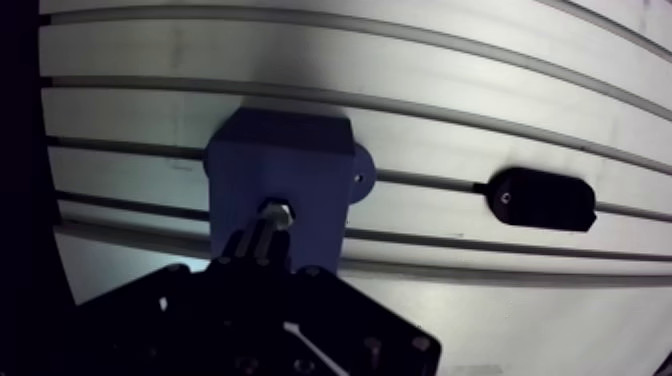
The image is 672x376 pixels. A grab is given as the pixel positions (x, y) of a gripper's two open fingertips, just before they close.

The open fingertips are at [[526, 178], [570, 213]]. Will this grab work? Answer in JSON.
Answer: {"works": false, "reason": "slips"}

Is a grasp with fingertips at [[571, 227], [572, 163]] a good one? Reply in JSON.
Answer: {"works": true}

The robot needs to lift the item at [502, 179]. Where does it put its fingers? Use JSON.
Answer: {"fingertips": [[527, 242], [573, 154]]}

